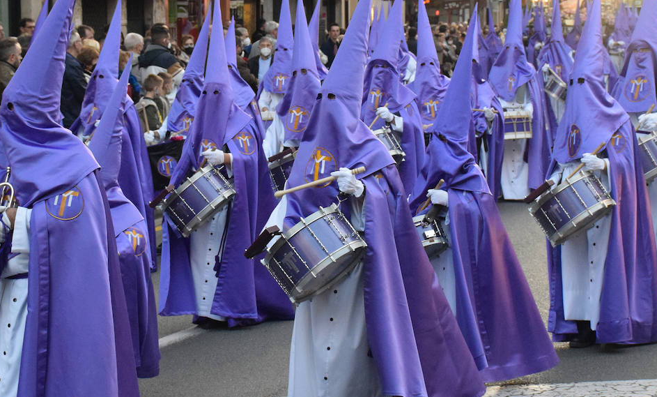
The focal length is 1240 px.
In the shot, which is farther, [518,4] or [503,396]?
[518,4]

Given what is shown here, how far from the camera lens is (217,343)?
818 centimetres

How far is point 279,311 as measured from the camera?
8875 mm

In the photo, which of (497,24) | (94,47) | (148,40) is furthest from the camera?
(497,24)

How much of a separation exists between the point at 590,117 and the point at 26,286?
413 cm

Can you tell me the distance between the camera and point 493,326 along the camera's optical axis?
6749 millimetres

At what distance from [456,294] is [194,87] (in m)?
4.13

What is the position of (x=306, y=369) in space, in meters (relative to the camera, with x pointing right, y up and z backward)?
(-0.10, -0.82, -5.92)

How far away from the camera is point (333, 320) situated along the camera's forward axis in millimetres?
5901

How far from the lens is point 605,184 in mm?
7606

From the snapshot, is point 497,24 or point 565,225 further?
point 497,24

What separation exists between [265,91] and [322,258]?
21.3 ft

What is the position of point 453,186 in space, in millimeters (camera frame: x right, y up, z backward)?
(674, 64, -6686)

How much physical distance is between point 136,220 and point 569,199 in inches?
99.2

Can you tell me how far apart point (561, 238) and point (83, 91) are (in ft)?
19.8

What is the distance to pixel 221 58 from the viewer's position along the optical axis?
28.6 feet

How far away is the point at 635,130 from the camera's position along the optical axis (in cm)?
821

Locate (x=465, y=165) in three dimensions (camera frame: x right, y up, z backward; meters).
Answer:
(0.73, 0.18, -6.65)

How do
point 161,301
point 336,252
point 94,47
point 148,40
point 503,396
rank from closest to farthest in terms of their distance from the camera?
1. point 336,252
2. point 503,396
3. point 161,301
4. point 94,47
5. point 148,40

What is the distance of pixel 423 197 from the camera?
6.84 meters

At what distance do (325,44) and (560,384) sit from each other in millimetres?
14642

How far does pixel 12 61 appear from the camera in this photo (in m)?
10.4
